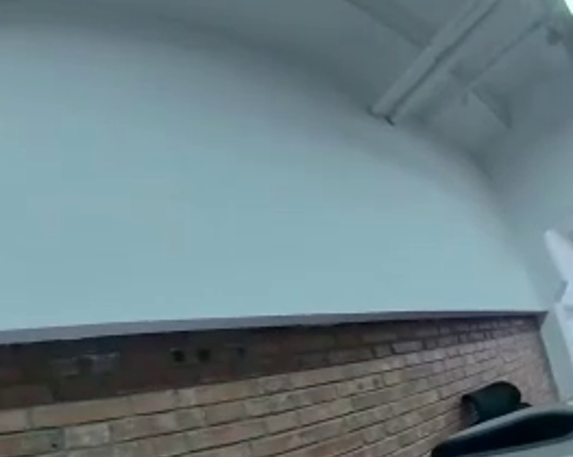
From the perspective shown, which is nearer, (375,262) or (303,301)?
(303,301)

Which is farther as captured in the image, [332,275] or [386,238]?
[386,238]

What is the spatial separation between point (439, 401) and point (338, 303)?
0.745 metres

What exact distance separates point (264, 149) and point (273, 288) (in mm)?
595

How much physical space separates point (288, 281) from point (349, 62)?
1797 mm

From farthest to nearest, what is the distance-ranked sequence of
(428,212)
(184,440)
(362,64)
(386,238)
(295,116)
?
(362,64) → (428,212) → (295,116) → (386,238) → (184,440)

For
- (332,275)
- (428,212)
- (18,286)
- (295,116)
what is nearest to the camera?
(18,286)

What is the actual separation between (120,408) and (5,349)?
0.317 m

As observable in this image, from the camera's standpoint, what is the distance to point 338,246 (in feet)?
3.884

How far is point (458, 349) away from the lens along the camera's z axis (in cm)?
158.1

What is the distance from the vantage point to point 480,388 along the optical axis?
141.6 centimetres

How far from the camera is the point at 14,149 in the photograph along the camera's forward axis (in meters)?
0.733

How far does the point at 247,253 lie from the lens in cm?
92.9

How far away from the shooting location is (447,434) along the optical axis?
3.940 feet

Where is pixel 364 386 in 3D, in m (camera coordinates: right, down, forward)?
(0.297, 0.531, 1.076)

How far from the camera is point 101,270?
661 millimetres

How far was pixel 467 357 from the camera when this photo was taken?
159.7 cm

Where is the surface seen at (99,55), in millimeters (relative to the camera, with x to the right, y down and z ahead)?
(-657, -713, 1164)

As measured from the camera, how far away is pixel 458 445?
0.176 meters

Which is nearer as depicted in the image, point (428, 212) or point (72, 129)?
point (72, 129)

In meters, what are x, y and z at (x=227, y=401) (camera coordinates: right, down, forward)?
(-0.144, 0.449, 0.771)

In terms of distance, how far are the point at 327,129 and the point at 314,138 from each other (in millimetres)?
173

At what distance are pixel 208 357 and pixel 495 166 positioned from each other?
3.504 meters
